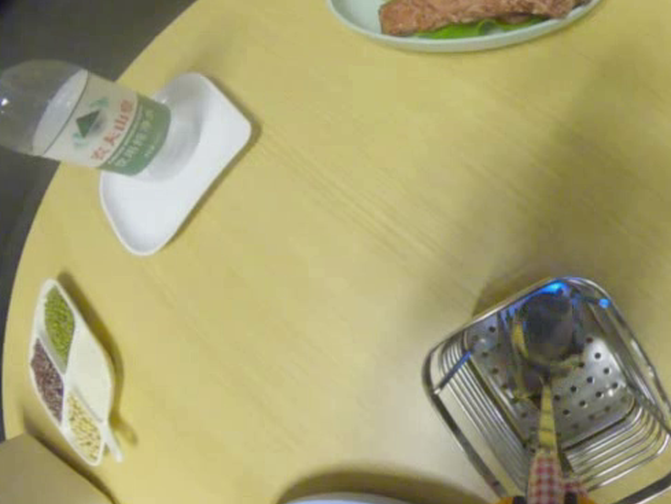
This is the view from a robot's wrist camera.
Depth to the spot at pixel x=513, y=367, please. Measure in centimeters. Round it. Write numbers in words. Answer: twenty-three centimetres
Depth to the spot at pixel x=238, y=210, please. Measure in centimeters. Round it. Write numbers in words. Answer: thirty-one centimetres
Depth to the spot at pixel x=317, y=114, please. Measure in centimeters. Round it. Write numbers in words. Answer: thirty centimetres
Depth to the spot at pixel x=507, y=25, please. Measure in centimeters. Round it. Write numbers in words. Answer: twenty-five centimetres
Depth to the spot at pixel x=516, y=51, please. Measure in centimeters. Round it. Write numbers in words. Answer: twenty-five centimetres
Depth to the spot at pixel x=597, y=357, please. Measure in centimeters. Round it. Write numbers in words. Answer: twenty-one centimetres
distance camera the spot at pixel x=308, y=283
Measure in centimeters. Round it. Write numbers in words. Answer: twenty-nine centimetres
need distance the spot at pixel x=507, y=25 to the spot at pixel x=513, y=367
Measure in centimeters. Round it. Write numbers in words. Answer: twenty-five centimetres
